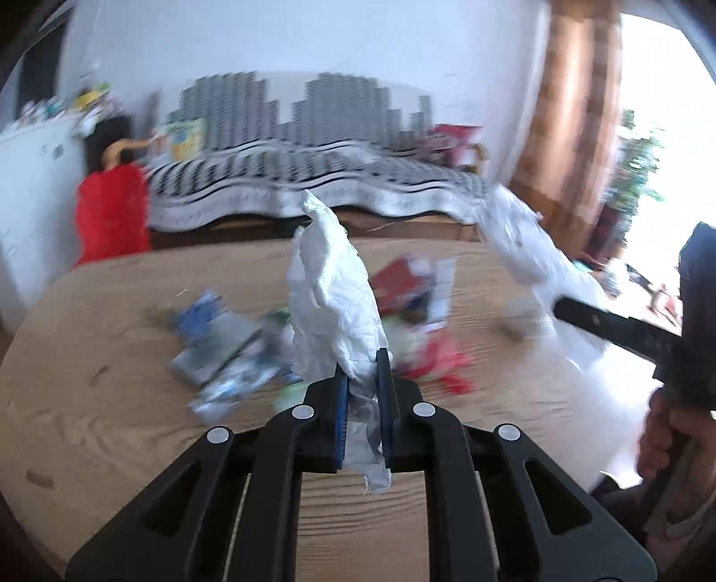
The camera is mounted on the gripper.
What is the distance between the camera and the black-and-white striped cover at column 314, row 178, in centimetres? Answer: about 90.9 cm
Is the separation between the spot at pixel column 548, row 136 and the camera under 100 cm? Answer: no
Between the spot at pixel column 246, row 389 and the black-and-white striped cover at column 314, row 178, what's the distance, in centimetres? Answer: about 84.0 cm
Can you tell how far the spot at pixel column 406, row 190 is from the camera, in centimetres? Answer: about 102.2 cm
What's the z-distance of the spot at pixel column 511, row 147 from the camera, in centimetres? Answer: about 185.7 cm
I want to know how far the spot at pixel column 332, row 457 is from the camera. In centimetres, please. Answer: about 6.1 cm
